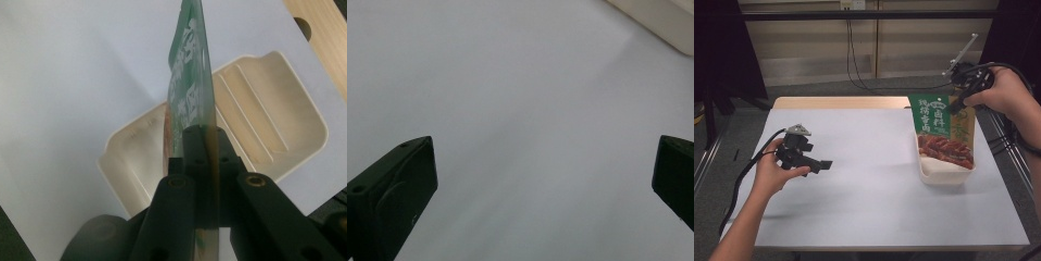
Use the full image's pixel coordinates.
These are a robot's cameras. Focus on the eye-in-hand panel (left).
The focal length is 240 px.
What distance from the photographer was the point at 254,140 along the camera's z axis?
30.9 centimetres

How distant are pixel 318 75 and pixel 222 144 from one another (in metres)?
0.337

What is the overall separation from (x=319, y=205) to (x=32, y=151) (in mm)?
418

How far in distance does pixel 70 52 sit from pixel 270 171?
30.5 cm

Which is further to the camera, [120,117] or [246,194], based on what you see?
[120,117]

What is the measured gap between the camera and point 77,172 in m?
0.328

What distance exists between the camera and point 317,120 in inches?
10.47

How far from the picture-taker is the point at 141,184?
32.9 cm

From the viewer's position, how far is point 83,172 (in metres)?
0.328

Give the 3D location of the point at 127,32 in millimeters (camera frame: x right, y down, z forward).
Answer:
(-65, -137, 334)

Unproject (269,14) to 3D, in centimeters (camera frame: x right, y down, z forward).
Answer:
(14.4, -17.3, 34.7)

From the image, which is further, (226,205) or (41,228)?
(41,228)

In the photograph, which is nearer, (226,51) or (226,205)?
(226,205)

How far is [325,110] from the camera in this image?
0.351 m

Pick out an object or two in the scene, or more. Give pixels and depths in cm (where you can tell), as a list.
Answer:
- tray (271, 125): 30.4 cm
- packet (190, 86)

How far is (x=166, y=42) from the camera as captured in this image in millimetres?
337

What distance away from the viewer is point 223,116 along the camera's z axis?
0.319m

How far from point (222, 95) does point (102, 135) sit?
17.3cm
